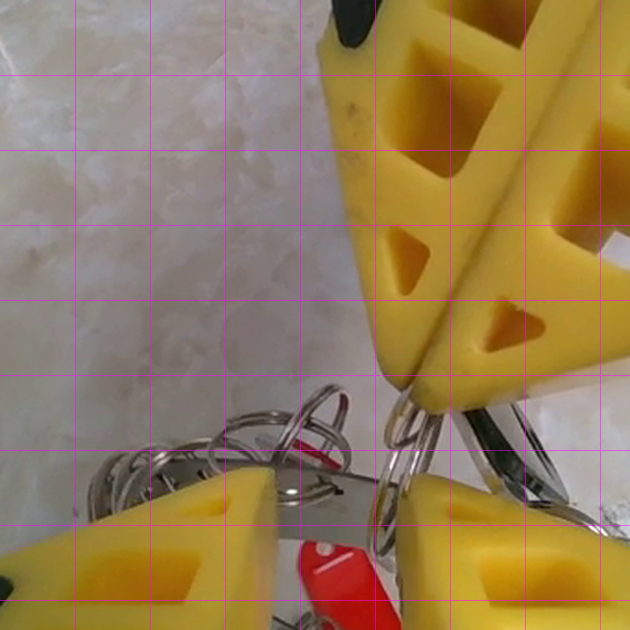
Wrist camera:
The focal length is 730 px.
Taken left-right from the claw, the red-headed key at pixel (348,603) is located 4 millimetres to the right.
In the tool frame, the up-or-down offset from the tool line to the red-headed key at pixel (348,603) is 126 millimetres down.
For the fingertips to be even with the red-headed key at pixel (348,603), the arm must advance 83 millimetres.
